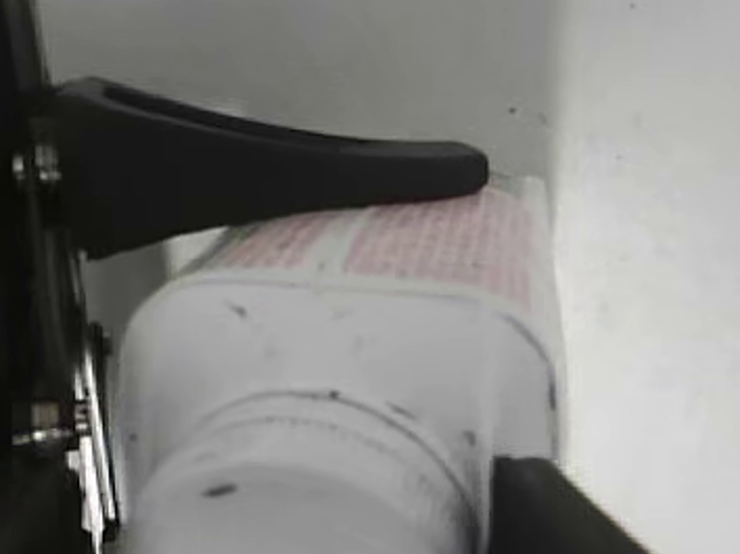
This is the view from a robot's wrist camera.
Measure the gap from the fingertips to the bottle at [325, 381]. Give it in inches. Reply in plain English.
That's about 0.8 in.
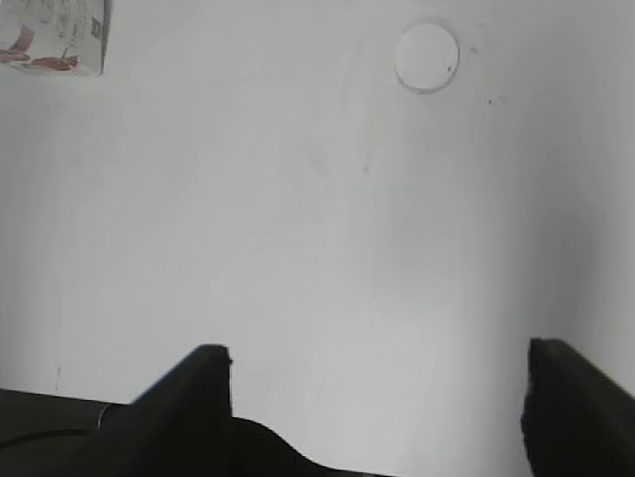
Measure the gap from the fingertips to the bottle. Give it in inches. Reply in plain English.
That's about 12.4 in.
